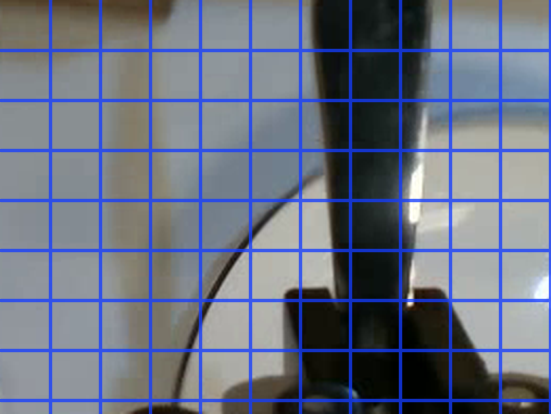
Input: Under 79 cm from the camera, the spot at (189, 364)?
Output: Yes.
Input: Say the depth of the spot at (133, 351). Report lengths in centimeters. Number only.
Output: 38.3
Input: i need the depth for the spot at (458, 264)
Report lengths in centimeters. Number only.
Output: 37.9
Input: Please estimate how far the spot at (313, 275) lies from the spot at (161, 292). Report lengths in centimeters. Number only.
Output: 4.7
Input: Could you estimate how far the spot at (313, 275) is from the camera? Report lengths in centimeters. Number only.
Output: 37.4
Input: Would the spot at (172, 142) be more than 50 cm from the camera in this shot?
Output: No.
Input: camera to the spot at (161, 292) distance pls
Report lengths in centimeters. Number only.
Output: 38.4
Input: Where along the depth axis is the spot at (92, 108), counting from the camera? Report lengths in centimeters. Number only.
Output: 38.9
